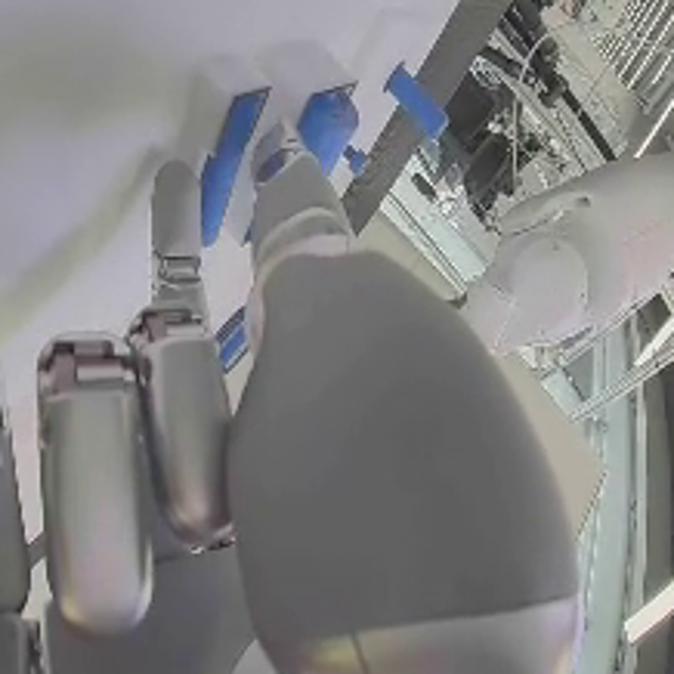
Q: distance between the spot at 51,174 and the spot at 165,63? [centimeters] A rough figure will do.
4 cm
Q: distance between the spot at 26,264 and the spot at 316,78? [centimeters] A rough figure will do.
11 cm
Q: distance between the spot at 44,224 and the spot at 462,115? [centimeters] A rough figure will do.
190 cm
the spot at 462,115 further from lens than the spot at 165,63
Answer yes or no.
Yes
